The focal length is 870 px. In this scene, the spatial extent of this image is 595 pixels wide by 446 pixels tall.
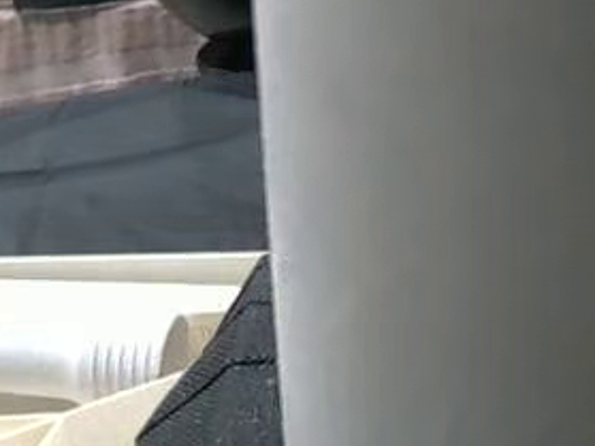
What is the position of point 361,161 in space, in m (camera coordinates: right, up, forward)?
(0.004, 0.004, 0.049)

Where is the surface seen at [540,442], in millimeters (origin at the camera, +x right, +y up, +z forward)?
(15, -13, 52)

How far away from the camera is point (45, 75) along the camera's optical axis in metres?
1.124

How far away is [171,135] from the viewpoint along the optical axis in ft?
2.250

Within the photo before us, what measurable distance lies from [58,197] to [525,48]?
0.590m

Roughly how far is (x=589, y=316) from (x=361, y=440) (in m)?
0.018

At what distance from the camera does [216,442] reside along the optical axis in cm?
7.3

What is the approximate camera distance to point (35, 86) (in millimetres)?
1130

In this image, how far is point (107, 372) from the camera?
0.354 metres

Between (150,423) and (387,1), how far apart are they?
47 mm

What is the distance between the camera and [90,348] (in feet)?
1.188

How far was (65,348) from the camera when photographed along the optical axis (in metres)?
0.364

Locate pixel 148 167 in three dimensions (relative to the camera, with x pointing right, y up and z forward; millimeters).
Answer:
(-103, 41, 632)

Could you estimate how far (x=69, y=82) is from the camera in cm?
112.7

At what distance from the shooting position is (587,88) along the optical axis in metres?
0.042

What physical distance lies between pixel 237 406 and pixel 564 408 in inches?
1.28
